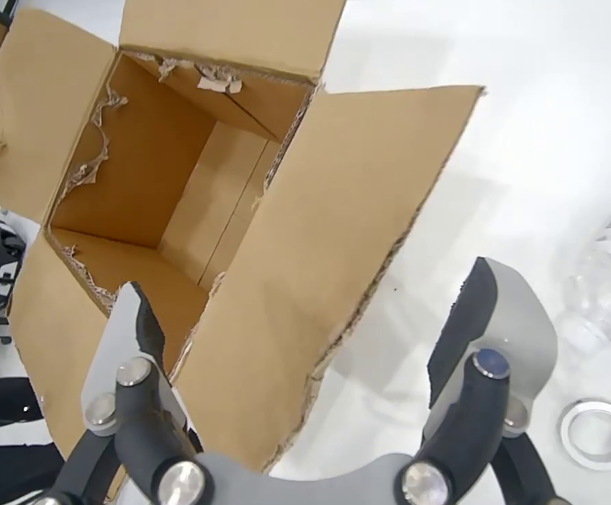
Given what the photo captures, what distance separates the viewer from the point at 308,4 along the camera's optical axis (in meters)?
0.210

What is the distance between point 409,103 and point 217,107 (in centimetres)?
33.8

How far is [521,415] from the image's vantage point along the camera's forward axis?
75 mm

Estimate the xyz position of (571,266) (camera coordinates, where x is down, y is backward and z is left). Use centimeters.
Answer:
(1.3, -25.0, -21.4)

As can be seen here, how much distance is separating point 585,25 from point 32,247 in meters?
0.629

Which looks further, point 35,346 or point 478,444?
point 35,346

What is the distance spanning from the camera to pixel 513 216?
0.276 m

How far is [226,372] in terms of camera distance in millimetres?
196

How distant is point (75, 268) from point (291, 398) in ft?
0.967

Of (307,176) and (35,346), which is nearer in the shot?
(307,176)

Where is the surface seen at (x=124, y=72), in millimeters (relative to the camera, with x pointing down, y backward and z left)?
(-212, -388, 218)

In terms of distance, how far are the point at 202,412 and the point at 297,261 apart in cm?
11.3

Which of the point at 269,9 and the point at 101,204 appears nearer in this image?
the point at 269,9

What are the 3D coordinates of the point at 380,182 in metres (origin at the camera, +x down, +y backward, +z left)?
(-0.030, -0.149, -0.033)

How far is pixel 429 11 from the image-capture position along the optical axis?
1.162ft

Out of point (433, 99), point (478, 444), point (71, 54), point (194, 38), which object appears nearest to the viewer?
point (478, 444)

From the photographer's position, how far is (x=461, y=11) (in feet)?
1.096

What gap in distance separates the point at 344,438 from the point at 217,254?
0.890 ft

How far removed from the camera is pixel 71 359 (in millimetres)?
294

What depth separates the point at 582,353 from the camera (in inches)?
9.40

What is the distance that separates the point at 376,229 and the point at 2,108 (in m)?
0.492

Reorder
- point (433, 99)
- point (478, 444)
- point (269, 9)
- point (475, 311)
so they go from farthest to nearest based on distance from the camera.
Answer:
point (269, 9) > point (433, 99) > point (475, 311) > point (478, 444)

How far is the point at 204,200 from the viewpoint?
0.486 meters
